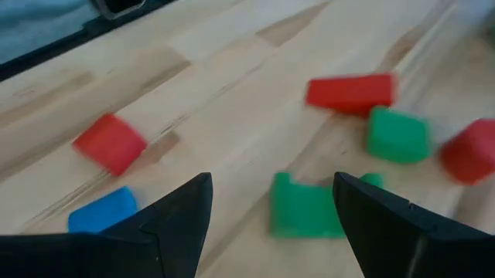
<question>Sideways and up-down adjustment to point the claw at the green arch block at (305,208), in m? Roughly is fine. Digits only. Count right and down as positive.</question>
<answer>(+0.02, +0.03)</answer>
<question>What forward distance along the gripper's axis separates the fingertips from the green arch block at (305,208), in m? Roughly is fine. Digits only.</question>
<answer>0.03</answer>
